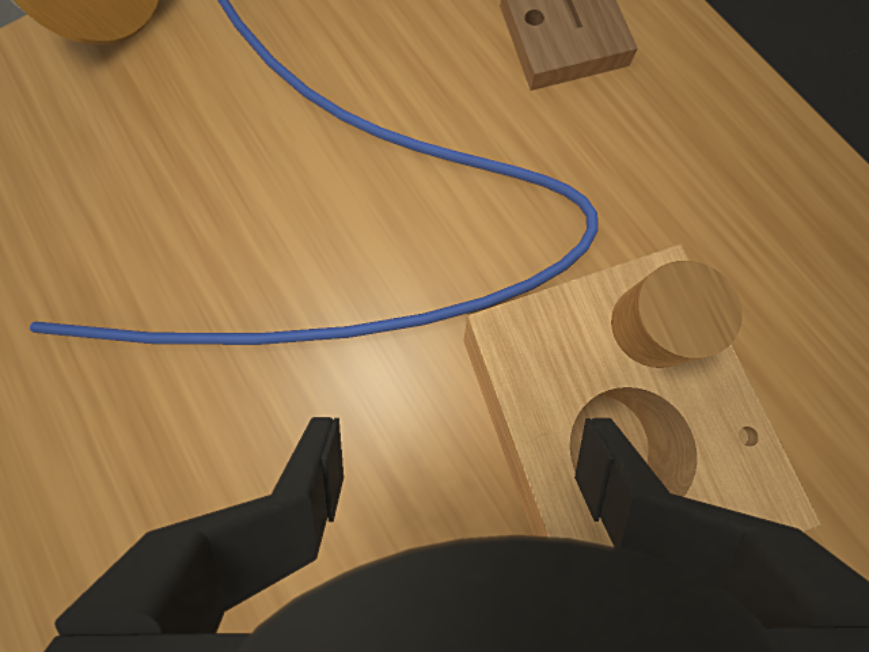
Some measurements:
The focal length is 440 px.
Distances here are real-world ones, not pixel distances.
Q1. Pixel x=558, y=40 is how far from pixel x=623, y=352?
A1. 18.8 cm.

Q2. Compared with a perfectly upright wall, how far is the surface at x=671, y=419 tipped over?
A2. 0°.

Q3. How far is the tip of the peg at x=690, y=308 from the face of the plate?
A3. 2.5 cm.

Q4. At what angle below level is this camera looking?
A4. 77°.

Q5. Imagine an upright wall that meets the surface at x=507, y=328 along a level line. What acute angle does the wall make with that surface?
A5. 90°.

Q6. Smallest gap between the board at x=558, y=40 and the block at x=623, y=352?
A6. 12.6 cm.

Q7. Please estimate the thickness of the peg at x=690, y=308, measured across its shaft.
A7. 3.3 cm.

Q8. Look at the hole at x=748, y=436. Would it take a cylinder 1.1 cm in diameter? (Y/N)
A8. N.

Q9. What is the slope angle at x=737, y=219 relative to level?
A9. 0°.

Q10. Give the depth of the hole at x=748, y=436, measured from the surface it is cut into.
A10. 0.6 cm.

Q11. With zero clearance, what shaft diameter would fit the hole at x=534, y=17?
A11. 1.1 cm.

